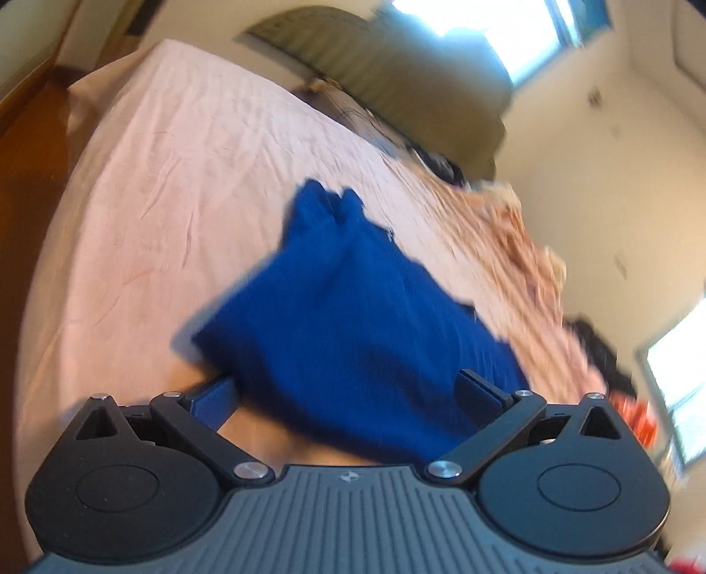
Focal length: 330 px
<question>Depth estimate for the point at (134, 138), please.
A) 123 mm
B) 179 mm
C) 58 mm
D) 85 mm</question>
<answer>B)</answer>
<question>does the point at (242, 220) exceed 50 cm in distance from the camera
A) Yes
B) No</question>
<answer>B)</answer>
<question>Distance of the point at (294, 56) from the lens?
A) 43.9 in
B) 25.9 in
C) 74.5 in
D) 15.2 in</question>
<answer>A)</answer>
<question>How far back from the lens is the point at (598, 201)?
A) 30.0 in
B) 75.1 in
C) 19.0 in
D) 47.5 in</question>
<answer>B)</answer>
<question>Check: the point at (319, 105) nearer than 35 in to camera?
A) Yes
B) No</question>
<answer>B)</answer>
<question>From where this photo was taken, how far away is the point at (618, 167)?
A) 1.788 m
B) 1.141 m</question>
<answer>A)</answer>
